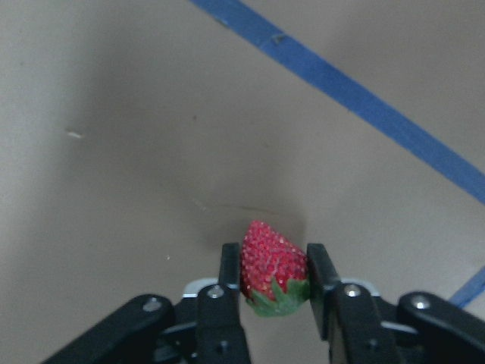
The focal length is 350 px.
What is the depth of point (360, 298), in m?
0.11
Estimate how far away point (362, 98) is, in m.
0.14
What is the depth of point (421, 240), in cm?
15.7
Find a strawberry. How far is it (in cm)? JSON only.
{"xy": [272, 268], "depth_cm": 13.9}
